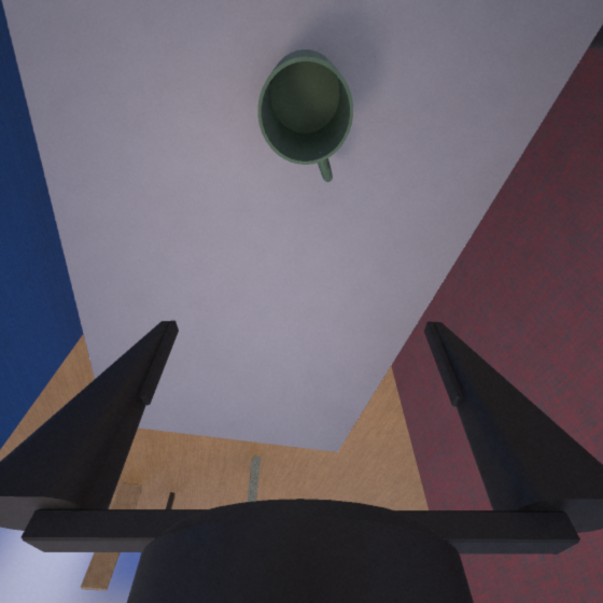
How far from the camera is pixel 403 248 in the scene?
0.51 metres

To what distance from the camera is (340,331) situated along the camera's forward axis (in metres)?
0.62

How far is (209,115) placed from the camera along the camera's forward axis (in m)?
0.40

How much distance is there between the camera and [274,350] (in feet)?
2.15

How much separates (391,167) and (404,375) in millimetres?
832

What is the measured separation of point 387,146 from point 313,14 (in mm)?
157

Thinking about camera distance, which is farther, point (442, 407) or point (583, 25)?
point (442, 407)

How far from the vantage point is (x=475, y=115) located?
39.8cm

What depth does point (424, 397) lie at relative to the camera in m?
0.97

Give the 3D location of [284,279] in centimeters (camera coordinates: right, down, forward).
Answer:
(-2.7, -3.6, 54.9)

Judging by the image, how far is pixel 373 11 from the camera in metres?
0.34

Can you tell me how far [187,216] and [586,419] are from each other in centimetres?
67.7

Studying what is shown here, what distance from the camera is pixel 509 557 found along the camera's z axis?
0.61 meters

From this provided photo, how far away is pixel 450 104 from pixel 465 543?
0.45 m

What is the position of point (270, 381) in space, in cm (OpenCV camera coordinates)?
(-6.6, 17.2, 71.8)

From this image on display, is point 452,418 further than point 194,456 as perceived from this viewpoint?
No

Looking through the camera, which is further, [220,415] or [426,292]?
[220,415]
